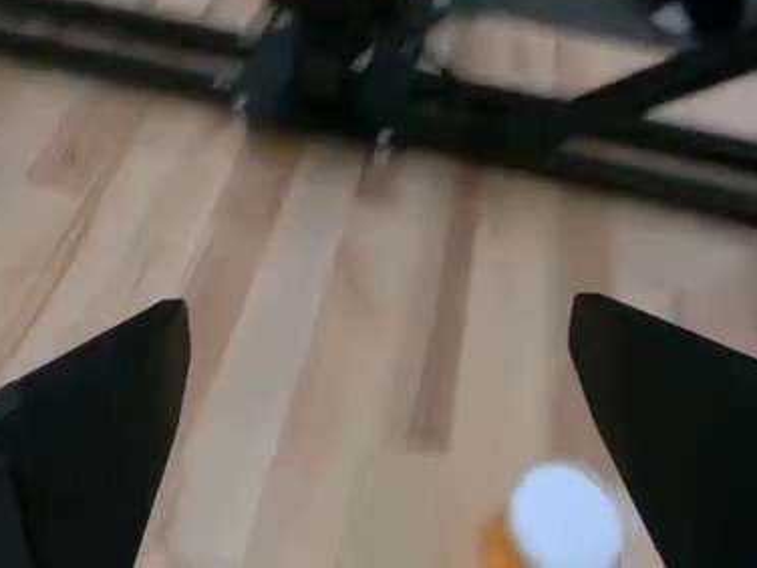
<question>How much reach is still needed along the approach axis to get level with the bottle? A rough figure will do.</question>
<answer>~4 inches</answer>
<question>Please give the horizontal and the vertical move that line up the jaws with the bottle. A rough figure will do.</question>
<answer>3 inches right, 6 inches down</answer>
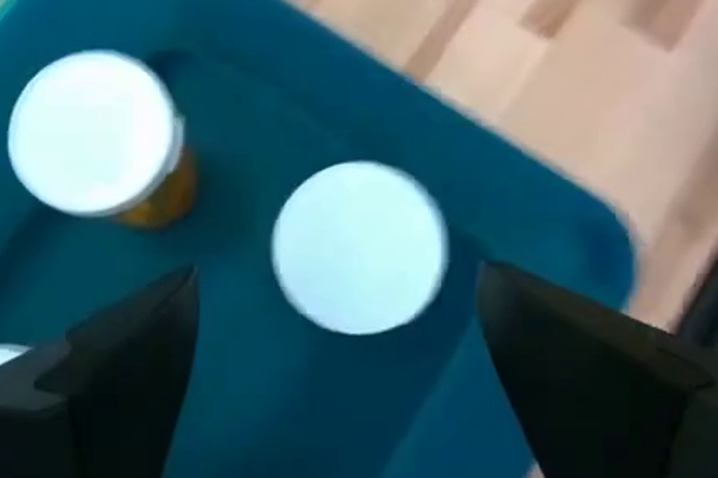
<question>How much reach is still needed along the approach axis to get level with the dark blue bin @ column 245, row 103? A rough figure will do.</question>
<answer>~5 inches</answer>
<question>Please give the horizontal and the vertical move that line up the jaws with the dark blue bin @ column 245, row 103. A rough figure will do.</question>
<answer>1 inch left, 1 inch up</answer>
